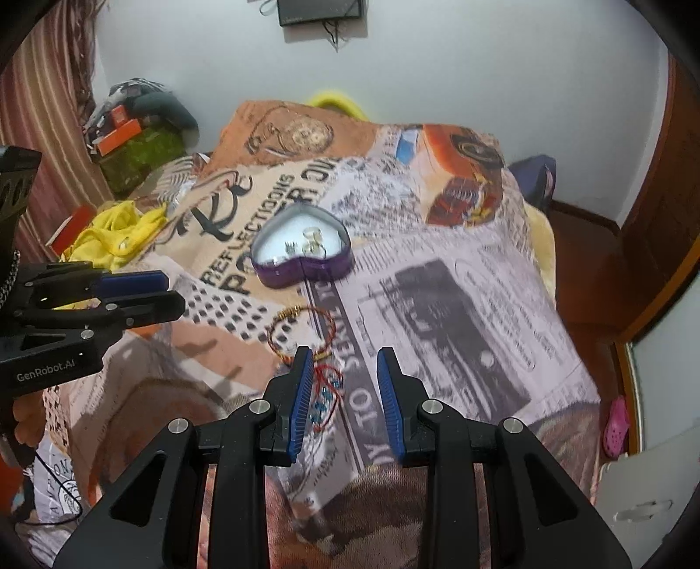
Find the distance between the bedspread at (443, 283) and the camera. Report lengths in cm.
around 24.6 centimetres
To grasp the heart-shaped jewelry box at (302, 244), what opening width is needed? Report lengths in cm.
around 10.1 centimetres
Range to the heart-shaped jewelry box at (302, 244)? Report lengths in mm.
around 274 millimetres
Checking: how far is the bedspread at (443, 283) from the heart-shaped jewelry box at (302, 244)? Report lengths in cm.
around 14.6 centimetres
